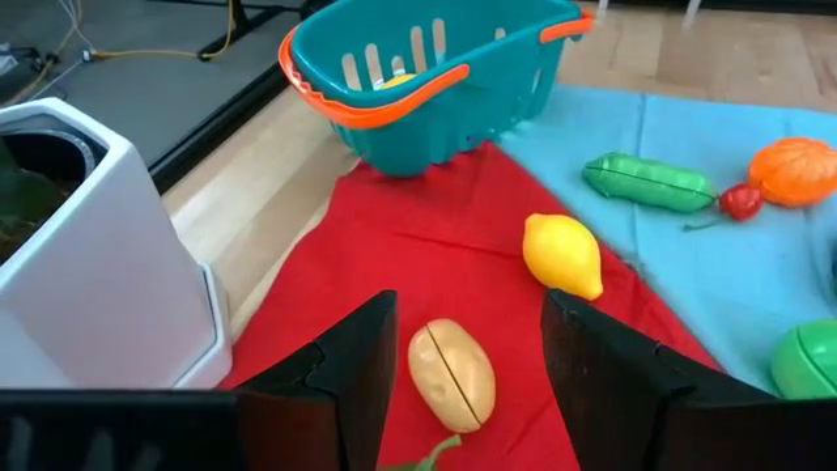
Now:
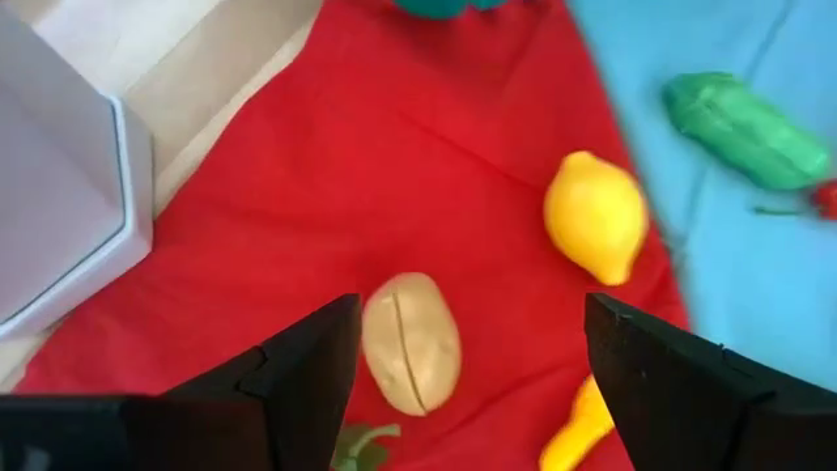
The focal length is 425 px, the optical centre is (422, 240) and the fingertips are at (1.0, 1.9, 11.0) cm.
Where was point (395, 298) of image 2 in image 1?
[429, 329]
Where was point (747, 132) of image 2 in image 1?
[645, 179]
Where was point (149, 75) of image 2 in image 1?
[222, 255]
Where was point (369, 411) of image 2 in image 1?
[430, 442]
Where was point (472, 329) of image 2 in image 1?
[498, 354]
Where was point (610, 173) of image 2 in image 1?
[559, 220]
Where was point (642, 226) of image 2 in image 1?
[599, 251]
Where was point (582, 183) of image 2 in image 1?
[542, 233]
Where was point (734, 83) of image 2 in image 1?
[623, 155]
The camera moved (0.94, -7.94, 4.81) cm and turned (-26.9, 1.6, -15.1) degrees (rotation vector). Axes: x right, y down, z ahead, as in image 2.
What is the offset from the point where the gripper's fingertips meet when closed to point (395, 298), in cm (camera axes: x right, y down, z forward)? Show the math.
Same point in image 1: (429, 329)
Lens distortion: small
Without the rotation = (429, 329) rotated by (26.9, -1.6, 15.1) degrees = (420, 125)
Parallax in y = 125 − 298 = -173 px
Pixels from centre = 125 − 240 = -115 px
Depth = (focal length × move down − pixels from centre × move ahead) / parallax = (425 × (-7.94) − (-115) × 4.81) / (-173) = (-3374.5 − (-553.15)) / (-173) = -2821.35 / (-173) = 16.3 cm
Right of the camera = (x − centre x) × depth / focal length = (395 − 422) × 16.3 / 425 = -1.0 cm
Down from the camera = (y − centre y) × depth / focal length = (298 − 240) × 16.3 / 425 = 2.2 cm
From the fingertips = (right, down, depth) − fingertips = (-1.0, 2.2, 16.3) − (1.0, 1.9, 11.0) = (-2.0, 0.3, 5.3) cm
If I closed now, would that point be between the fingertips? no
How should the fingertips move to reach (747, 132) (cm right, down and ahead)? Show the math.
Same point in image 1: (645, 179)
Lens distortion: small
Without the rotation = (645, 179) rotated by (26.9, -1.6, 15.1) degrees = (703, 23)
Parallax in y = 23 − 132 = -109 px
Pixels from centre = 23 − 240 = -217 px
Depth = (focal length × move down − pixels from centre × move ahead) / parallax = (425 × (-7.94) − (-217) × 4.81) / (-109) = (-3374.5 − (-1043.77)) / (-109) = -2330.73 / (-109) = 21.4 cm
Right of the camera ≈ 16.6 cm
Down from the camera ≈ -5.5 cm
From the fingertips = (right, down, depth) − fingertips = (16.6, -5.5, 21.4) − (1.0, 1.9, 11.0) = (15.6, -7.4, 10.4) cm
If I closed now, would that point be between the fingertips? no
